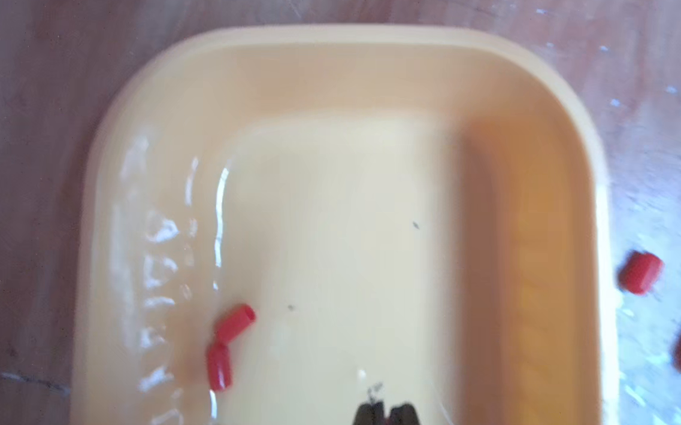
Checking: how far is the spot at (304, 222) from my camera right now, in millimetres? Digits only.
189

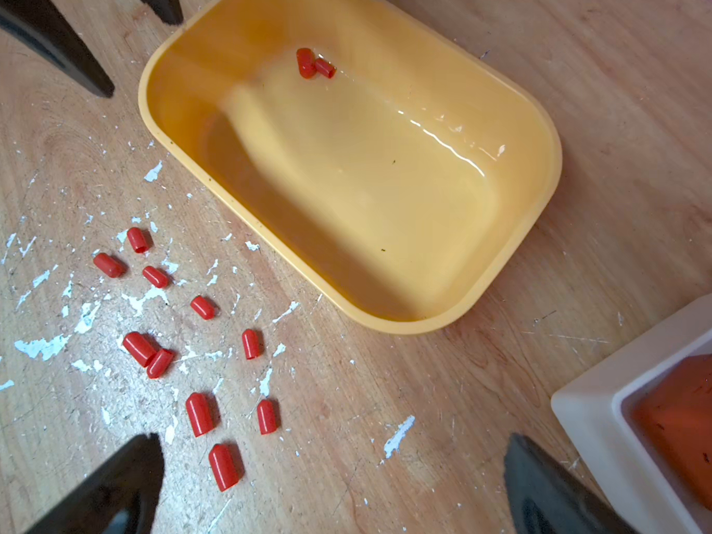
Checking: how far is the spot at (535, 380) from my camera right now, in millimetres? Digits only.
233

